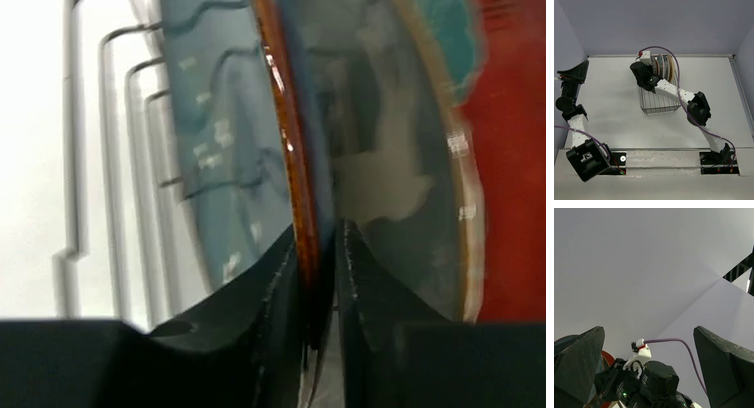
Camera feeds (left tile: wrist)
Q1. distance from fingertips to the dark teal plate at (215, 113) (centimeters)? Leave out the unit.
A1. 8.8

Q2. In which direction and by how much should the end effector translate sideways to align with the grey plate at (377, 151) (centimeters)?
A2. right: 1.7

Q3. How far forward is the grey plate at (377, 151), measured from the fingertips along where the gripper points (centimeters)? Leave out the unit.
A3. 2.5

